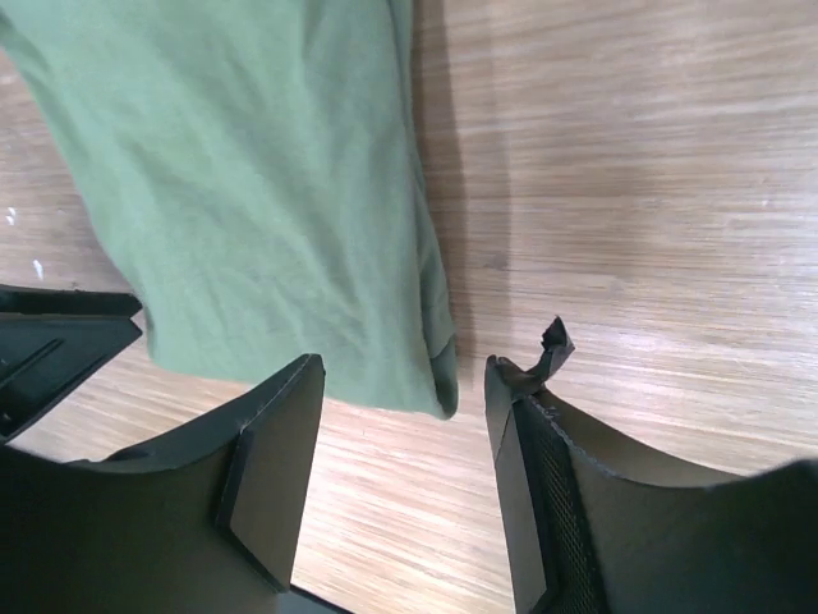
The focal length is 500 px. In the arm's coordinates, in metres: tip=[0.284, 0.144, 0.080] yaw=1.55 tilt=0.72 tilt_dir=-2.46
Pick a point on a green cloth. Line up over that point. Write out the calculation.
Green cloth: pixel (234, 137)
Going straight down, the gripper lands at: (486, 300)
Error right in the image ≈ -0.110 m
Error up in the image ≈ 0.063 m
Image right, in the arm's axes = (cos(yaw), sin(yaw)) = (cos(1.55), sin(1.55)) = (0.021, 1.000)
Image up, in the arm's axes = (-sin(yaw), cos(yaw)) = (-1.000, 0.021)
Move = error right · image right + error up · image up = -0.110 · (0.021, 1.000) + 0.063 · (-1.000, 0.021) = (-0.065, -0.109) m
Goal = tip + move = (0.284, 0.144) + (-0.065, -0.109) = (0.219, 0.035) m
Distance to move = √((-0.065)² + (-0.109)²) = 0.127 m
Lined up to begin with (within 0.02 m)? 0.127 ≥ 0.02, so no
